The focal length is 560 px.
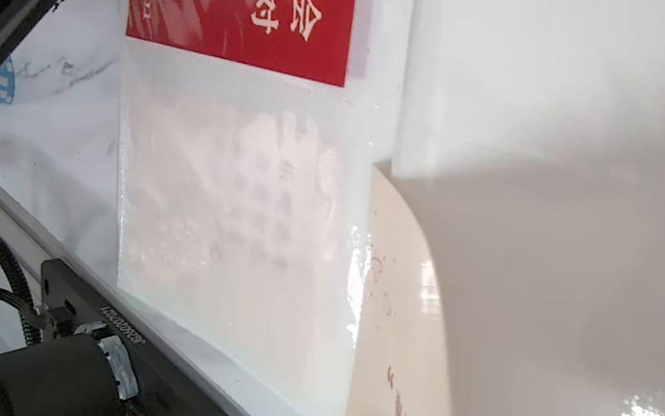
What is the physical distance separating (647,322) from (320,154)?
12.3 centimetres

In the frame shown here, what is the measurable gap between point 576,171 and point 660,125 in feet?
0.074

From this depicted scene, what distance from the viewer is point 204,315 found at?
0.273 m

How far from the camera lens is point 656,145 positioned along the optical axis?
0.122 metres

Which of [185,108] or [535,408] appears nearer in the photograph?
[535,408]

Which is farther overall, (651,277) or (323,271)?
(323,271)

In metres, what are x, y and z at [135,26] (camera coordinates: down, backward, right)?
(-0.077, -0.292, -0.087)

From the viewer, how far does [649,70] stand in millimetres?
122

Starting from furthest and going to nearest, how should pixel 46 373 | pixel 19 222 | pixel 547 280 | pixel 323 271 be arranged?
pixel 19 222
pixel 46 373
pixel 323 271
pixel 547 280

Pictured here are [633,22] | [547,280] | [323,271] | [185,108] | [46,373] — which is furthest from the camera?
[46,373]

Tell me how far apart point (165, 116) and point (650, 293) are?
0.228 meters

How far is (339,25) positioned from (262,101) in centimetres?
5.0

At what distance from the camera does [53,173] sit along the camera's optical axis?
395 millimetres

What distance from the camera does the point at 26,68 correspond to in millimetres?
401

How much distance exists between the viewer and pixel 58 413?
0.994ft

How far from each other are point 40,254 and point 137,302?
0.457ft

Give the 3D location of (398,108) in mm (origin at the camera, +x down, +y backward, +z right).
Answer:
(-29, -178, 22)

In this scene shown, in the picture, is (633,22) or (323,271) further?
(323,271)

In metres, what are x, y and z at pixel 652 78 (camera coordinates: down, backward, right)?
(-0.028, -0.122, 0.075)

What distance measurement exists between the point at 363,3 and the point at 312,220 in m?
0.073

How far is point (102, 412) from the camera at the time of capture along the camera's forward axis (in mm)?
317

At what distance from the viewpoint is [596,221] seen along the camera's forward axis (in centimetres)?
13.3

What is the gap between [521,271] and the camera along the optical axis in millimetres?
151
